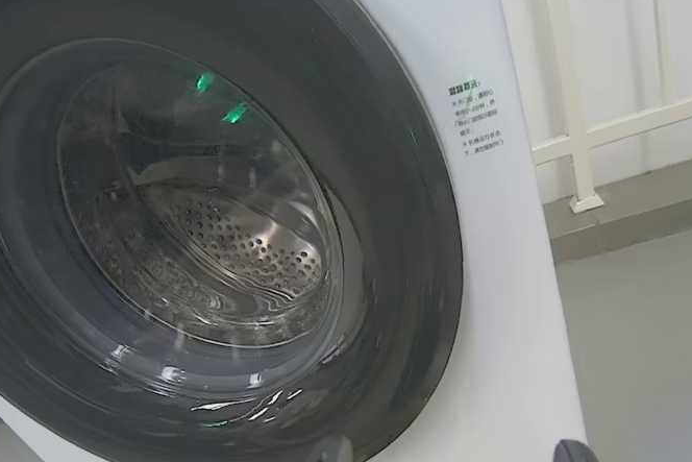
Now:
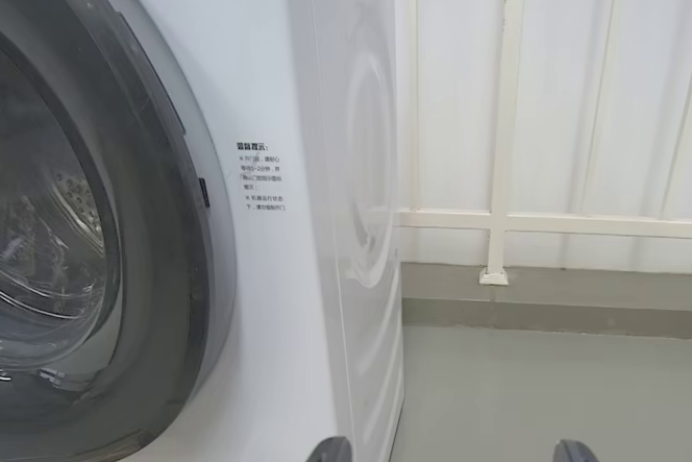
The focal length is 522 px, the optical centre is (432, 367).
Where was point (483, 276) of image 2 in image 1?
[575, 205]
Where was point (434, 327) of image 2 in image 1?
hidden
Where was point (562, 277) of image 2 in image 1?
[657, 178]
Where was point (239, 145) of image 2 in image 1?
[451, 90]
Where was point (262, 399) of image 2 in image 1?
[496, 355]
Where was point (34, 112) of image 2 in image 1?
[216, 139]
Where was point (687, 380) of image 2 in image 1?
out of view
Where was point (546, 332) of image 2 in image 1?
[662, 236]
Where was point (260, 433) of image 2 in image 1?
[497, 390]
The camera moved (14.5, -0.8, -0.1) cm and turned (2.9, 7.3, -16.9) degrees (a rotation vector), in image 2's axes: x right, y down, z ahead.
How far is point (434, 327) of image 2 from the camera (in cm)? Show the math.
In image 1: hidden, so can't triangulate
Depth ≈ 120.7 cm
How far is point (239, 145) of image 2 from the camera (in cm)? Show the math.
In image 1: (451, 90)
Lens distortion: small
Without the rotation = (451, 90) rotated by (-2.9, -7.3, 16.9) degrees = (459, 131)
Disparity in x = 459 − 239 = 220 px
Pixels from centre = 459 − 432 = 27 px
Depth = (focal length × move right − pixels from centre × move ahead) ÷ disparity = (522 × 14.5 − 27 × (-0.1)) ÷ 220 = (7569 − (-2.7)) ÷ 220 = 7571.7 ÷ 220 = 34.4 cm
